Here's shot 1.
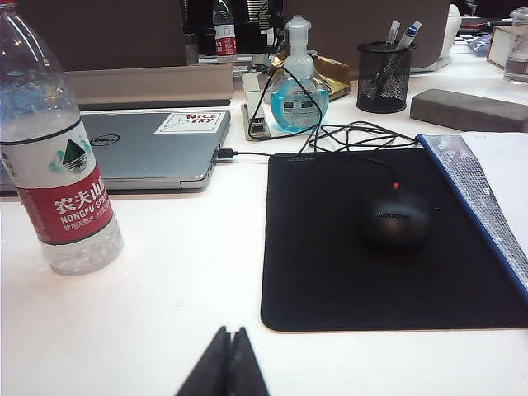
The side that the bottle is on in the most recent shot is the left.
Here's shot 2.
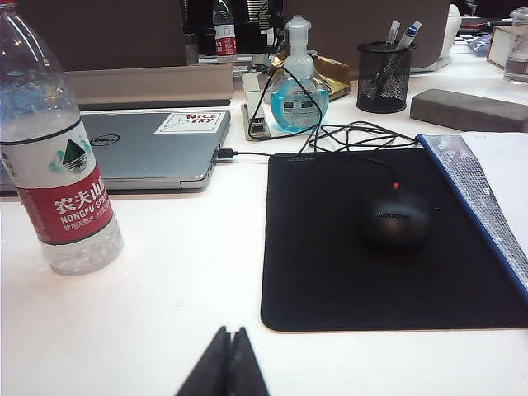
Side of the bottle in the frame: left.
